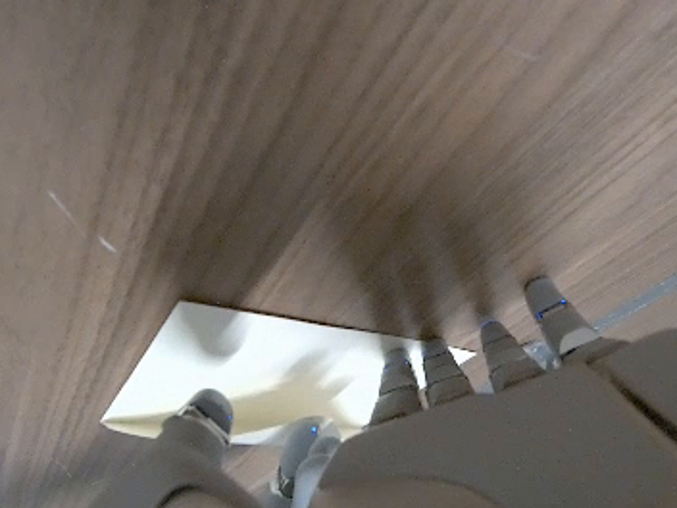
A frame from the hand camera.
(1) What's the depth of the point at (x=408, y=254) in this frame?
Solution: 13.6 centimeters
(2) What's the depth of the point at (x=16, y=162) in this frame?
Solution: 9.5 centimeters
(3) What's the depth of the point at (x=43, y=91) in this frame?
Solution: 8.5 centimeters
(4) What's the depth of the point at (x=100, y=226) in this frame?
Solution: 11.1 centimeters
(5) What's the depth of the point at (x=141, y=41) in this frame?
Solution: 8.1 centimeters
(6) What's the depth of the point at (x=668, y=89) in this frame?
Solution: 10.3 centimeters
